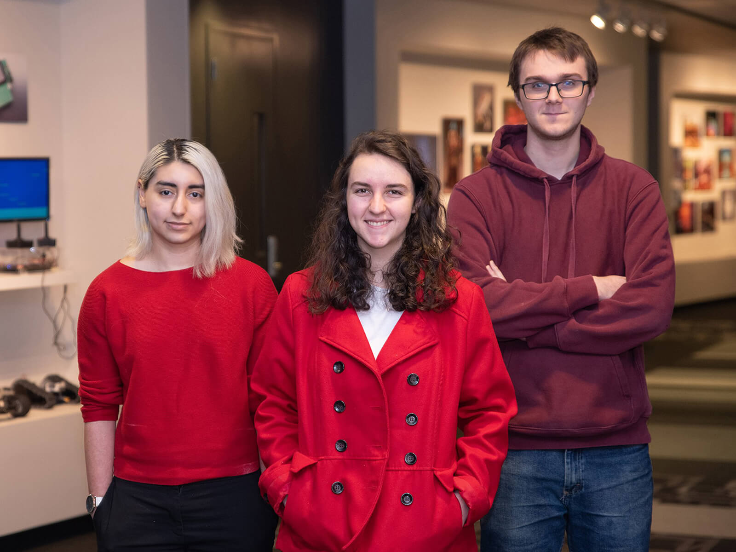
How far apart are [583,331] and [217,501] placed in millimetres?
966

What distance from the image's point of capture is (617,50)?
9.56 meters

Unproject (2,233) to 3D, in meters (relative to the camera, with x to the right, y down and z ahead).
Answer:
(-1.82, -0.21, 4.25)

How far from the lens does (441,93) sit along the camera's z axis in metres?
8.31

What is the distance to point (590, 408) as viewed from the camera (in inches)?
79.7

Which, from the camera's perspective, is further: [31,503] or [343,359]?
[31,503]

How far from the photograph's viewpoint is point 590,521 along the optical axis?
6.73 ft

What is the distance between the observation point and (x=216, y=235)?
83.1 inches

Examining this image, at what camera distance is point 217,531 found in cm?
206

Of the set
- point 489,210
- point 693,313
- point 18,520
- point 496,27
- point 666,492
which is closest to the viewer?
point 489,210

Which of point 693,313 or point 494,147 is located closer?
point 494,147

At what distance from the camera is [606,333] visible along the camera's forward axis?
2.01 meters

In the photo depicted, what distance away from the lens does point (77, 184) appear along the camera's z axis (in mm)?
4473

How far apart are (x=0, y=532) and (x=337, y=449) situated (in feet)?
9.13

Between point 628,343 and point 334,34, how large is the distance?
4.27 metres

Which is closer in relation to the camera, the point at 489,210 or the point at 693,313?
the point at 489,210

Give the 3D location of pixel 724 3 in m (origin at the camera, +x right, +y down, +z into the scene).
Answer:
(3.81, -2.91, 9.12)

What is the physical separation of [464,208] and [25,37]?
3.08 meters

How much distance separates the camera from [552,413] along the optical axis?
2.03 meters

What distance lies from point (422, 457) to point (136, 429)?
29.0 inches

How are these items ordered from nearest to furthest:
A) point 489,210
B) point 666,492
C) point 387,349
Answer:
point 387,349, point 489,210, point 666,492

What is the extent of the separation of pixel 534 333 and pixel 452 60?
6.63 m

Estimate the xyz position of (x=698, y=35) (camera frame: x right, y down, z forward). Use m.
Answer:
(4.02, -2.93, 10.38)
